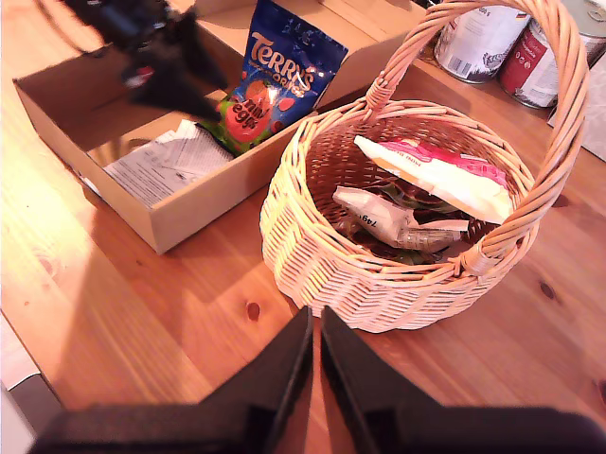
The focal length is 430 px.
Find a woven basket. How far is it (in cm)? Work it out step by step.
Location: (380, 295)
Edges: (293, 299), (580, 39)
Size in the image = sqrt((580 - 293)**2 + (299 - 39)**2) = 387 px
Real size ~ 26.3 cm
Distance = focal length * real size / size in the image = 430 * 26.3 / 387 = 29.2 cm
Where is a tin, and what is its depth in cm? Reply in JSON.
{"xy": [474, 44], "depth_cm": 58.7}
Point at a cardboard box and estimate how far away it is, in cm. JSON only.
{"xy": [371, 27], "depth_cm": 59.9}
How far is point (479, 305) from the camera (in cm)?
41.6
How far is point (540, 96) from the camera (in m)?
0.606
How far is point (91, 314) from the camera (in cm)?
34.9
